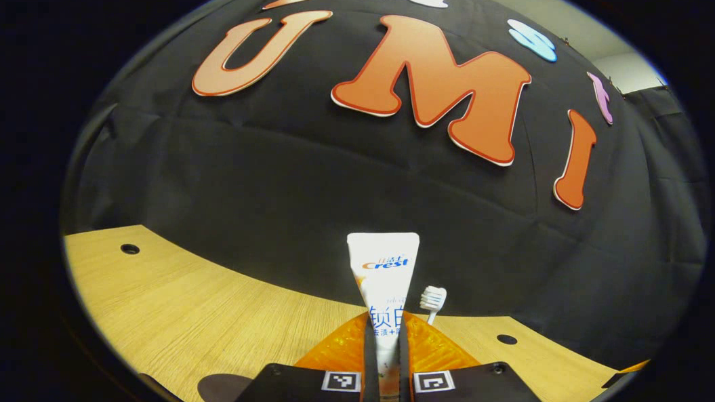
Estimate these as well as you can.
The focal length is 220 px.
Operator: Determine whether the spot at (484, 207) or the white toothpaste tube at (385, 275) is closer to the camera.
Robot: In the comparison between the spot at (484, 207) and the white toothpaste tube at (385, 275), the closer to the camera is the white toothpaste tube at (385, 275).
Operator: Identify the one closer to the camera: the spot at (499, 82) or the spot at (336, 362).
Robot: Between the spot at (499, 82) and the spot at (336, 362), the one that comes first in depth is the spot at (336, 362).
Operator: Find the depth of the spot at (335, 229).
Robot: The photo places the spot at (335, 229) at a depth of 38.5 cm.
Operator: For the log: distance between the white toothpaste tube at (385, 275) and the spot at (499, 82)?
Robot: Taking depth into account, the white toothpaste tube at (385, 275) and the spot at (499, 82) are 49.9 cm apart.
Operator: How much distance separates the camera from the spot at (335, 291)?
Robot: Seen from the camera, the spot at (335, 291) lies at a depth of 40.5 cm.
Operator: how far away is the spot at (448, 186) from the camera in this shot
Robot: The camera depth at the spot at (448, 186) is 37.4 cm.
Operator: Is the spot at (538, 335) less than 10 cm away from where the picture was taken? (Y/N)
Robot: N
